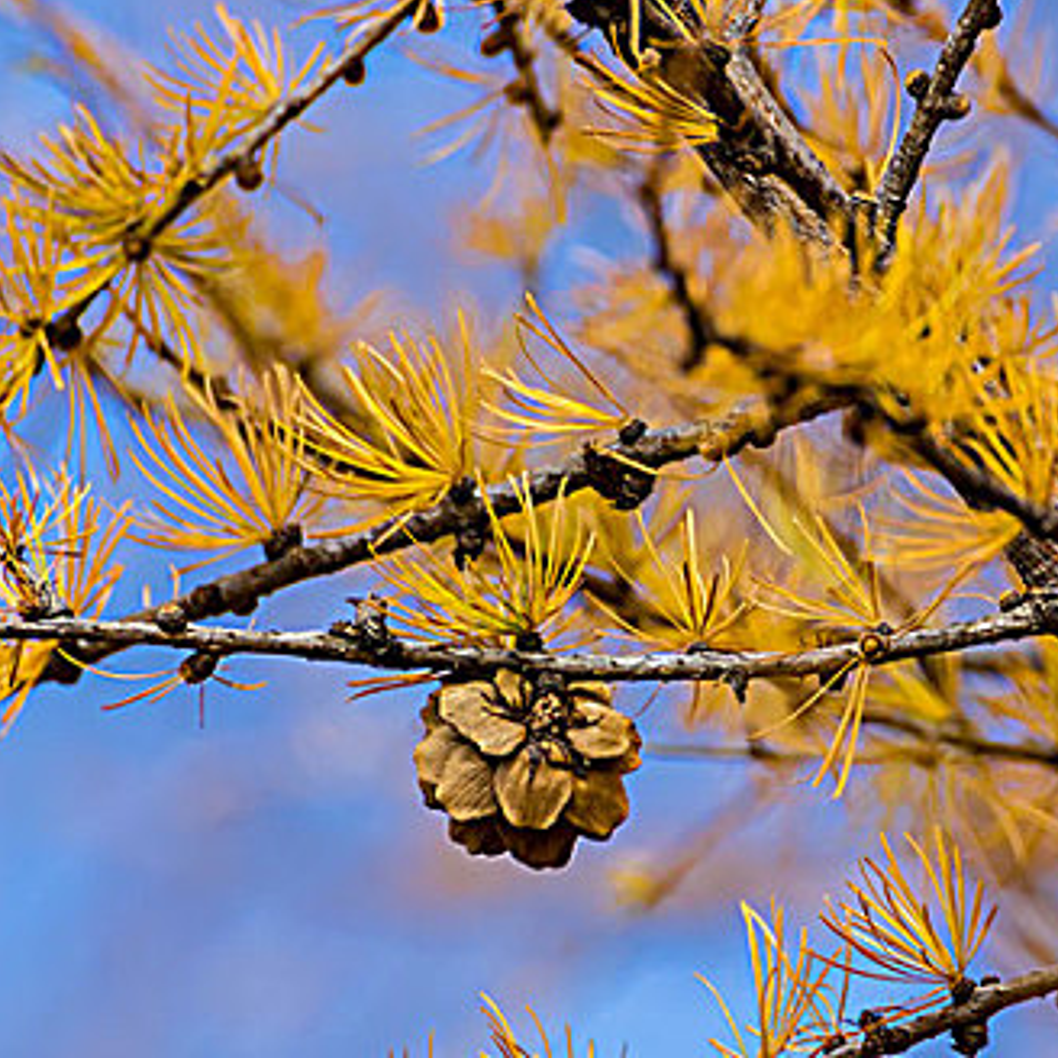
Between the pine cone and the spot at pixel (862,353), the greater distance from the camera belongs to the pine cone.
The distance from the thin twig at (262,133) to the pine cone at (527,766) is 72 millimeters.
The distance between the lens and the thin twig at (262,133) is 275 millimeters.
In this image, the depth of the spot at pixel (472,688) is roughly 267 millimeters.
The image puts the spot at pixel (33,327) at a depth of 282 millimeters.
The actual distance between the spot at pixel (91,195) and the spot at pixel (33,327) is close to 16 millimeters.
